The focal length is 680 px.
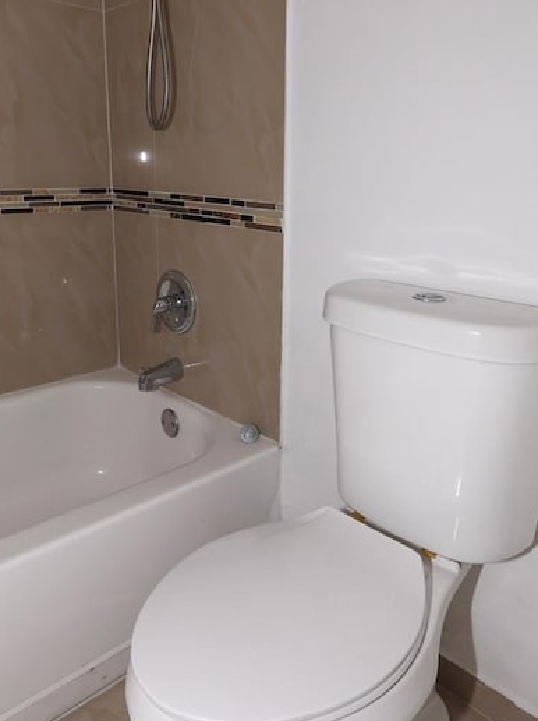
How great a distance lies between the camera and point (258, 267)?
156cm

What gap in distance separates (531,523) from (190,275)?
100 cm

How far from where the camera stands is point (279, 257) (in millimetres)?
1508

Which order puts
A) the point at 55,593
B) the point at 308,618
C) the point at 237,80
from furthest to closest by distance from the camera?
the point at 237,80 > the point at 55,593 > the point at 308,618

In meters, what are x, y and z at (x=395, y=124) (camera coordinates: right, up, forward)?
(0.23, 0.42, 1.24)

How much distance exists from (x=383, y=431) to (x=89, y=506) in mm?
579

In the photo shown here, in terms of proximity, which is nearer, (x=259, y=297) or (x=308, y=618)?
(x=308, y=618)

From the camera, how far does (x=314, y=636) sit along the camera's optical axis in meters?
0.93

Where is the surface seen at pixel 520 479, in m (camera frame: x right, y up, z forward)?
(0.39, -0.19, 1.08)

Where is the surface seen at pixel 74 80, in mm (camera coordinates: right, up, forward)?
(-518, 744, 1810)

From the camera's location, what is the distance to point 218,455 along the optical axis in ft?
5.06

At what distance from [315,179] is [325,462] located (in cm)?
61

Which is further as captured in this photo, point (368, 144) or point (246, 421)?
point (246, 421)

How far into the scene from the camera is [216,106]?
1.56 metres

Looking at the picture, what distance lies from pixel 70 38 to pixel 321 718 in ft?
5.54

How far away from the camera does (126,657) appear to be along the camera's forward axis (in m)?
1.43

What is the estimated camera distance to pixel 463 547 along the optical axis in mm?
1109

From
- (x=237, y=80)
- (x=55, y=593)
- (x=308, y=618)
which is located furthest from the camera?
(x=237, y=80)

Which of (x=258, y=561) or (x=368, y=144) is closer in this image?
(x=258, y=561)

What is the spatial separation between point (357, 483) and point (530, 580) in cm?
36

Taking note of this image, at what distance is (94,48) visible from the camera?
183cm

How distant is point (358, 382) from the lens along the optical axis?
3.85 ft

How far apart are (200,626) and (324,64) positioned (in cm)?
104
